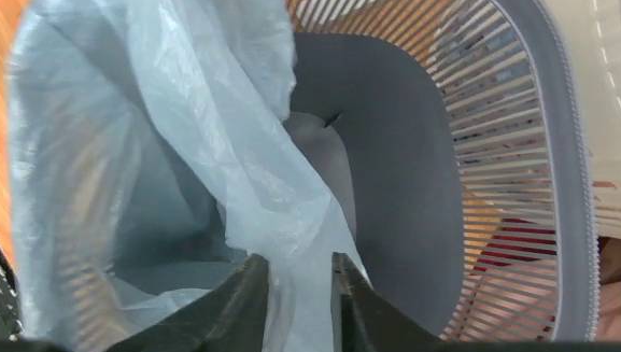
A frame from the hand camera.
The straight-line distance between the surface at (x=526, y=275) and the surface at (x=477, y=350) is 53cm.
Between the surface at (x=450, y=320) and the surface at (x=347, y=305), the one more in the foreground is the surface at (x=347, y=305).
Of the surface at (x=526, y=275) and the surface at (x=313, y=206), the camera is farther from the surface at (x=526, y=275).
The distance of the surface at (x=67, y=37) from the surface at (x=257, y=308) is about 12cm.
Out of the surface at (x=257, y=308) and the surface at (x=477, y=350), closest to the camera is the surface at (x=477, y=350).
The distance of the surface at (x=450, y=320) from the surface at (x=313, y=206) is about 19cm.
